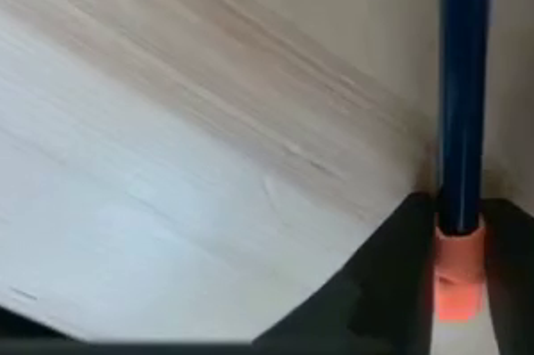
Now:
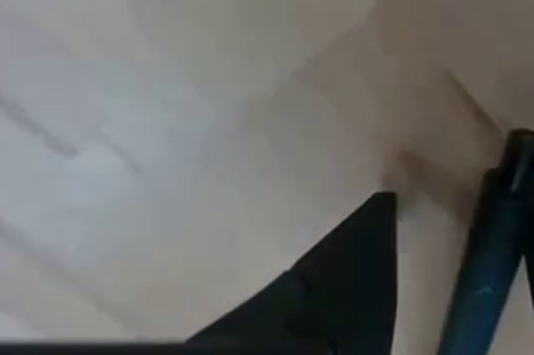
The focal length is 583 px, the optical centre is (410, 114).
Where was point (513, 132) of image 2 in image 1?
moved
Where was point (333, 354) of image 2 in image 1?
on the gripper
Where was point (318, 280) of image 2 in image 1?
on the gripper
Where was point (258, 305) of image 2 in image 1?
on the gripper
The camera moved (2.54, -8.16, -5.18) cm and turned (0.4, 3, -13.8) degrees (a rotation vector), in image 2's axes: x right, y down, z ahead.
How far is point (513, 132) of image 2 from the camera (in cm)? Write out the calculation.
Match in image 1: it moved, so can't triangulate
Estimated depth ≈ 10.5 cm
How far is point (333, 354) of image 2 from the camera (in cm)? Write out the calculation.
Match in image 1: it moves with the camera, so can't triangulate
Estimated depth ≈ 5.6 cm
